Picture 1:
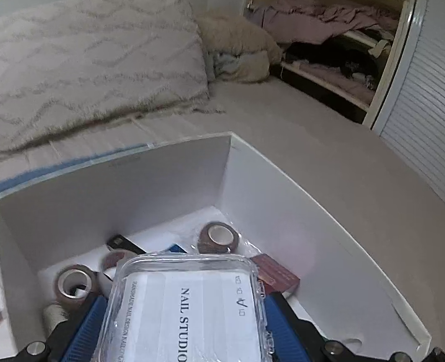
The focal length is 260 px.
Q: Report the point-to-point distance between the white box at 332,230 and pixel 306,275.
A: The distance is about 6.6cm.
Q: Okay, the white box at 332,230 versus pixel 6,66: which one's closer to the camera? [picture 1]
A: The white box at 332,230, I think.
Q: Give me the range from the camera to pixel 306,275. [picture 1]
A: The depth is 25.6cm.
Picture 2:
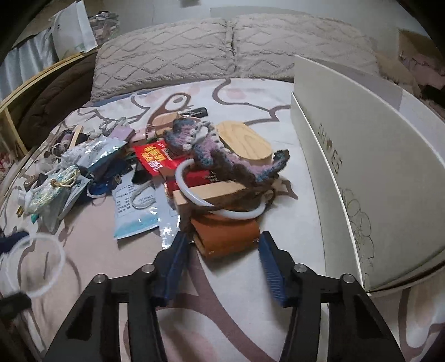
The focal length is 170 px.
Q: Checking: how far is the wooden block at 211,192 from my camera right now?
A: 12.7cm.
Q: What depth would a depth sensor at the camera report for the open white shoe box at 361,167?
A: 7.7cm, roughly.
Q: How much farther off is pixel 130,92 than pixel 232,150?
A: Estimated 36.0cm.
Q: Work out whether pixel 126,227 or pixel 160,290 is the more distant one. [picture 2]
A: That would be pixel 126,227.
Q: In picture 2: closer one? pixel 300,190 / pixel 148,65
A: Should be pixel 300,190.
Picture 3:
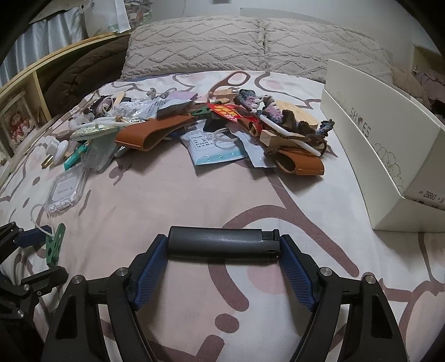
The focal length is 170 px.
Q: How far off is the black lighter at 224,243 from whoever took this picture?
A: About 10.7cm.
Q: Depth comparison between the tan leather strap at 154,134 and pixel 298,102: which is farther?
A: The more distant is pixel 298,102.
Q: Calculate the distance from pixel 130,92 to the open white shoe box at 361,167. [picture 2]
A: I get 75.3cm.
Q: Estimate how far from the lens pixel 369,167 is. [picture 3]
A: The depth is 13.3cm.
